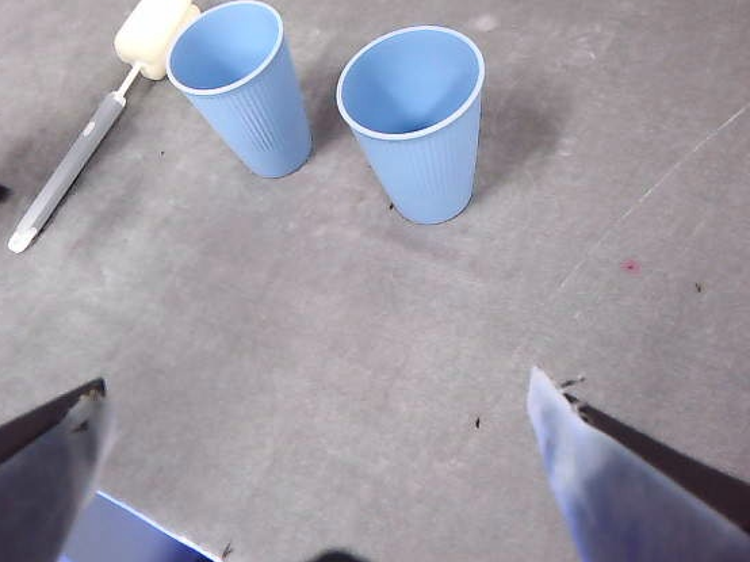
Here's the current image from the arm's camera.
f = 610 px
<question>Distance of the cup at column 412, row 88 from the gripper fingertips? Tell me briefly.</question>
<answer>About 29.8 cm straight-line.</answer>
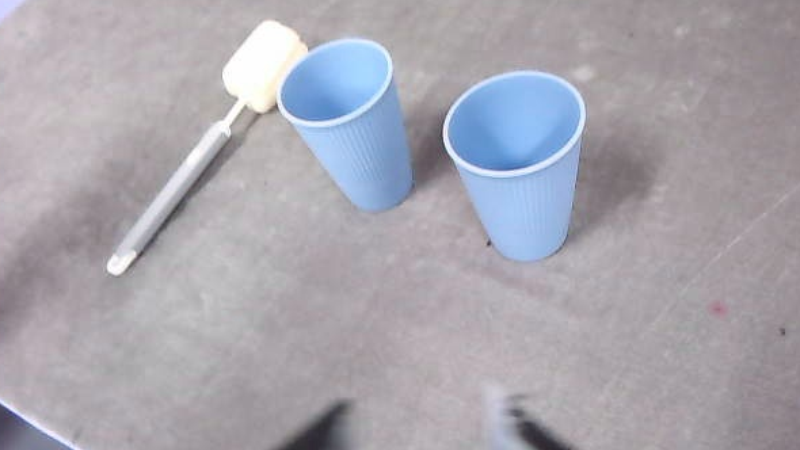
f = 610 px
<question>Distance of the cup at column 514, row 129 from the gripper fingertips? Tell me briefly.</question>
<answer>About 30.8 cm straight-line.</answer>
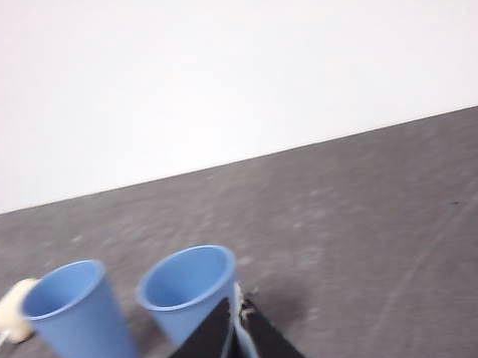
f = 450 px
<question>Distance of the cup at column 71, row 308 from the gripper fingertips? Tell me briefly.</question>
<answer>About 29.6 cm straight-line.</answer>
